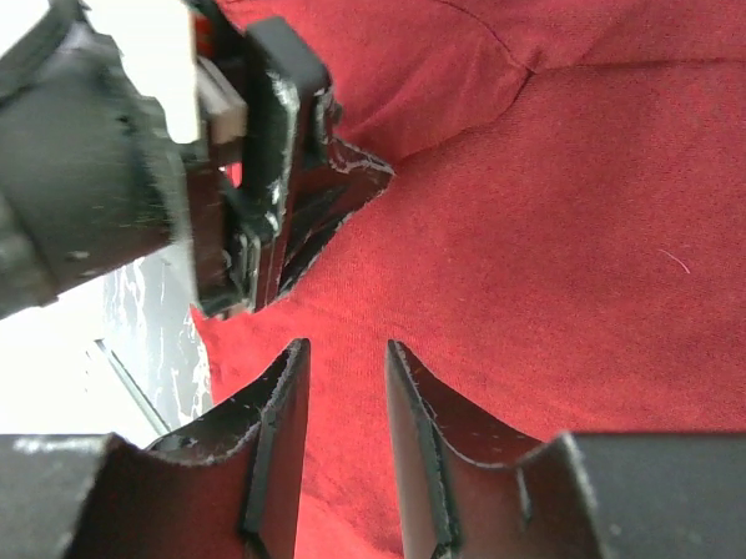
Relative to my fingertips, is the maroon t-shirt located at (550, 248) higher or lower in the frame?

higher

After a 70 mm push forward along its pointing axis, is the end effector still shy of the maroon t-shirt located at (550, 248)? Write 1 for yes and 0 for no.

0

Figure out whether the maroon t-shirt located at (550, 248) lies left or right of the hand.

right

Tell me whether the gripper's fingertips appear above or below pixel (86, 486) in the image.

above

